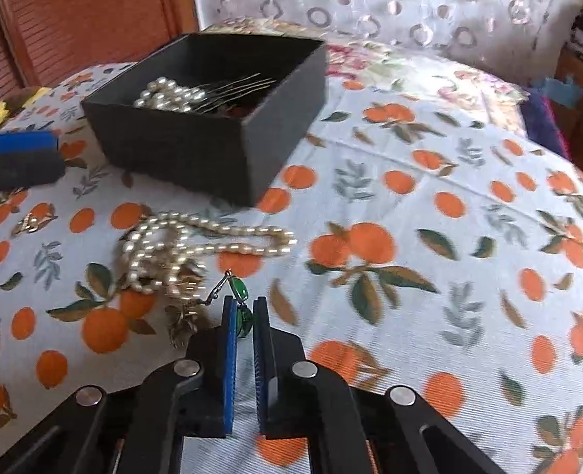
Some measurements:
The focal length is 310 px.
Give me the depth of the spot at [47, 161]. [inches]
4.2

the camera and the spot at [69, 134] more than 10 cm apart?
yep

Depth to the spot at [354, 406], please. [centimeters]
6.7

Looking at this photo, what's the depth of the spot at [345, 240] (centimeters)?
15.8

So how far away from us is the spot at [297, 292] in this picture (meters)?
0.141

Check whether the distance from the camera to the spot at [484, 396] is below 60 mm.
nope

